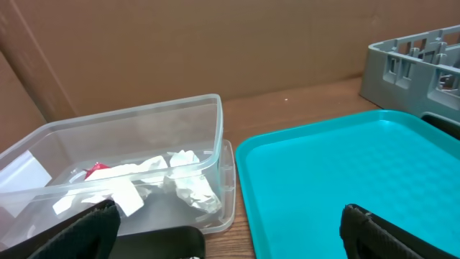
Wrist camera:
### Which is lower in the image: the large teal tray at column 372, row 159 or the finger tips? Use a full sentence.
The finger tips are lower in the image.

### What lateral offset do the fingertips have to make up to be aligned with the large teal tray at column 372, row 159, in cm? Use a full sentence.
Lining my fingers up with the large teal tray takes a sideways move of 20.4 centimeters to the right.

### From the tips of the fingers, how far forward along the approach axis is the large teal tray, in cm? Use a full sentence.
The approach depth from the fingertips to the large teal tray is about 21.1 centimeters.

